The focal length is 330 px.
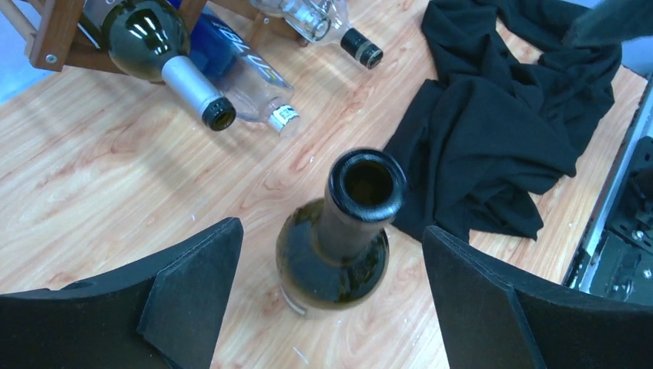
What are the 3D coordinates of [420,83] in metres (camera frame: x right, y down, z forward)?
(0.140, -0.165, 0.523)

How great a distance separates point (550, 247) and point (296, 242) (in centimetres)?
39.6

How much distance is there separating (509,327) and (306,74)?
1.579 ft

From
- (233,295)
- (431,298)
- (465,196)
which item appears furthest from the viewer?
(465,196)

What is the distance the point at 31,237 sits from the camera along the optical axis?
366 mm

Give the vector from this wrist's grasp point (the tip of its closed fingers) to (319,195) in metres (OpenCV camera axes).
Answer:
(-0.015, -0.008, 0.279)

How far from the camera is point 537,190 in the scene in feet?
1.36

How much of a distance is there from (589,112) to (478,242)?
26.2cm

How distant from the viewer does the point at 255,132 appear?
0.45 metres

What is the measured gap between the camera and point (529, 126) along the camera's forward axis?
1.322ft

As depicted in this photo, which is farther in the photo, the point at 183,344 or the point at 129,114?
the point at 129,114

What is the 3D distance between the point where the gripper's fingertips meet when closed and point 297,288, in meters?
0.07

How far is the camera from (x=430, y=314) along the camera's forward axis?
1.268 feet

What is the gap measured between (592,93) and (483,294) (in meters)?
0.54

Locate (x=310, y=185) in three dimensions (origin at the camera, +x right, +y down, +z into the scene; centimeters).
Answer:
(-2.8, -0.3, 43.2)

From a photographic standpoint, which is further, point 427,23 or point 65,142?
point 427,23

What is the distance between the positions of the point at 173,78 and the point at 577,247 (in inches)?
20.54

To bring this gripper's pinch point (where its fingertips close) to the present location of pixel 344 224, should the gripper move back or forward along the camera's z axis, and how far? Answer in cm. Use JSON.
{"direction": "back", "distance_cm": 2.5}

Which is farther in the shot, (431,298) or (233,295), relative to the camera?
(431,298)

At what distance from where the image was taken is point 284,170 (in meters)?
0.44

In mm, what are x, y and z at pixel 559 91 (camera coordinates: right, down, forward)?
(311, -132, 451)

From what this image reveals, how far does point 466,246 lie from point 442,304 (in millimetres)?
24

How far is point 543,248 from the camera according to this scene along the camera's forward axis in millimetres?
436

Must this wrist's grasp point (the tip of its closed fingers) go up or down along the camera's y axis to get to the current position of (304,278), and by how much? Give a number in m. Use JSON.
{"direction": "down", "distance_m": 0.036}

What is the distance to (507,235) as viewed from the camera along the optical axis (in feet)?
1.43

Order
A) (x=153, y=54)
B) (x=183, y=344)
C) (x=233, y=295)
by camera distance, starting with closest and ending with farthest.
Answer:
(x=183, y=344), (x=153, y=54), (x=233, y=295)

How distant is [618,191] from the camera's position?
1.593ft
